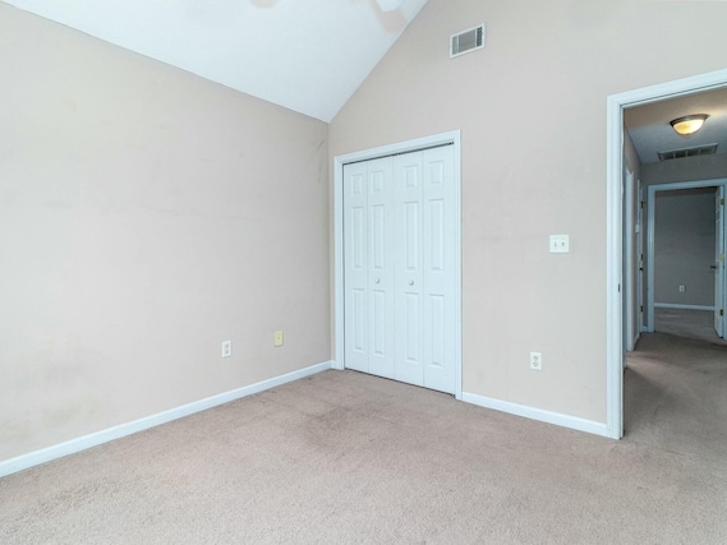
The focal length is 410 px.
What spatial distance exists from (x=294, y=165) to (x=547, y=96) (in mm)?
2092

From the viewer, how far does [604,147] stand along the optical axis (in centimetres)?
246

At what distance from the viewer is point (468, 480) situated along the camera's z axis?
6.61ft

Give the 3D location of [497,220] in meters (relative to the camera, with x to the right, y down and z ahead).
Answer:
(0.96, -0.37, 2.91)

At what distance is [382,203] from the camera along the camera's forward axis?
367 centimetres

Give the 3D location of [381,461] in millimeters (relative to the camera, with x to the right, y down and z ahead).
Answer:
(99, 1027, 2224)

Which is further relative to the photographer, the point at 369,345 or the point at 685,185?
the point at 685,185

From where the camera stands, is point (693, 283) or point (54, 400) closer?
point (54, 400)

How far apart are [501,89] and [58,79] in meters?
2.75

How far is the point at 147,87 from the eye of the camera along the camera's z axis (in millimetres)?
2690

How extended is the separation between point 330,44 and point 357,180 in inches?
45.3

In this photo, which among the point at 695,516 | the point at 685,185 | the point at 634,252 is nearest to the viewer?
the point at 695,516

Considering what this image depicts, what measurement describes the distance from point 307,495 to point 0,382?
1.71 metres

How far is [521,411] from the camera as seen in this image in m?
2.83

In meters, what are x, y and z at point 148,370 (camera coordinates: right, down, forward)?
(-1.42, 0.65, 2.73)

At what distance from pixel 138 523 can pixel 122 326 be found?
1259mm

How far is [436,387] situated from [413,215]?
1.45 metres

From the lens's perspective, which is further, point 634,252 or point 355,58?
point 634,252

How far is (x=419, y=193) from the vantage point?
340 centimetres

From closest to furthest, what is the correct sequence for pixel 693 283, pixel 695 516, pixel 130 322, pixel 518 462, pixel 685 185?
1. pixel 695 516
2. pixel 518 462
3. pixel 130 322
4. pixel 685 185
5. pixel 693 283

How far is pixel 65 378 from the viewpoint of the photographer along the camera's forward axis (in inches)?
93.5

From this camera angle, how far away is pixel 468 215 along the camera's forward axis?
3049 millimetres

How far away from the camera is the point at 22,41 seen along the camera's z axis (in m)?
2.19
